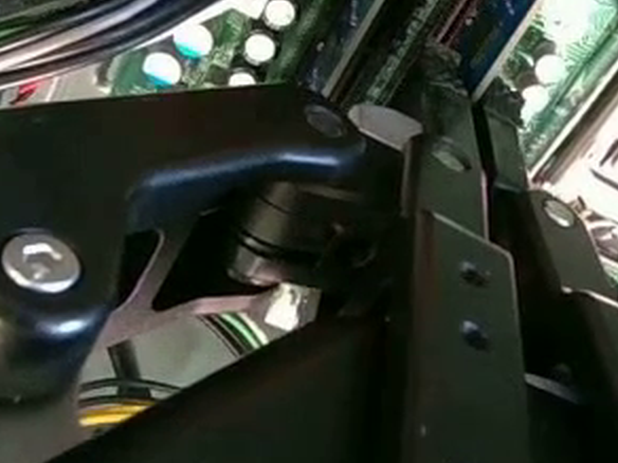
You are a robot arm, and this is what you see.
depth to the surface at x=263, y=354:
84 mm.
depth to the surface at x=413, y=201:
109 mm.
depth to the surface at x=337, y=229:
111 mm.
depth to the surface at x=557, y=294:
106 mm.
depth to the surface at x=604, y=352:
91 mm.
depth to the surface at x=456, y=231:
102 mm.
